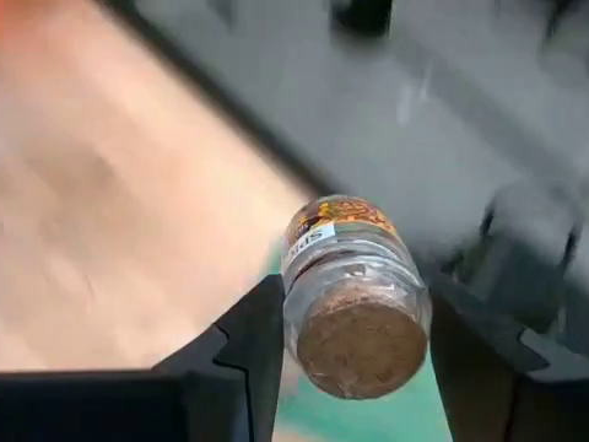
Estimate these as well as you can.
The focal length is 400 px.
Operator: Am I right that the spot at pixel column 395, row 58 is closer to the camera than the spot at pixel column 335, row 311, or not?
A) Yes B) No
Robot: B)
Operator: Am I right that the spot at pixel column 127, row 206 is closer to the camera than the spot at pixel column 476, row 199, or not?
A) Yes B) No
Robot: A)
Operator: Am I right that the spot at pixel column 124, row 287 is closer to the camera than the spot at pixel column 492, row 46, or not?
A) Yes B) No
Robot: A)
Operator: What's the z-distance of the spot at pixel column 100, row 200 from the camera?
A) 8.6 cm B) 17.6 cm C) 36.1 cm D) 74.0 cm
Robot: C)
